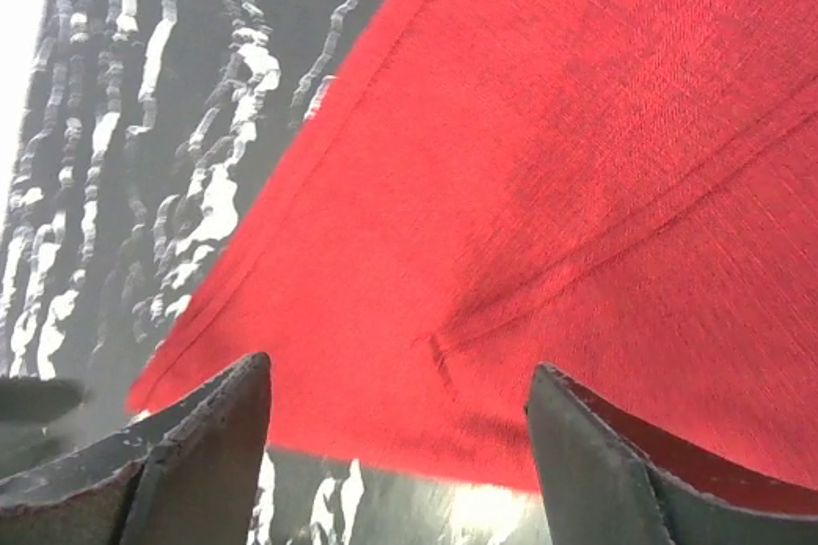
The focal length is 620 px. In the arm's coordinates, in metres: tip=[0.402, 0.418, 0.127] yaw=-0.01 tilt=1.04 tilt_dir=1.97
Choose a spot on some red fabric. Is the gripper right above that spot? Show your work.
Red fabric: pixel (597, 154)
Spot straight below the gripper: (549, 355)
Offset right in the picture ≈ 0.022 m
Offset up in the picture ≈ 0.073 m
Picture right, in the arm's axes = (cos(yaw), sin(yaw)) = (cos(-0.01), sin(-0.01)) = (1.000, -0.010)
Picture up, in the arm's axes = (-sin(yaw), cos(yaw)) = (0.010, 1.000)
Move = offset right × picture right + offset up × picture up = 0.022 × (1.000, -0.010) + 0.073 × (0.010, 1.000) = (0.023, 0.073) m
Goal = tip + move = (0.402, 0.418) + (0.023, 0.073) = (0.425, 0.491) m
Length of the move = √(0.023² + 0.073²) = 0.077 m
Lined up (within 0.02 m)? 0.077 ≥ 0.02, so no
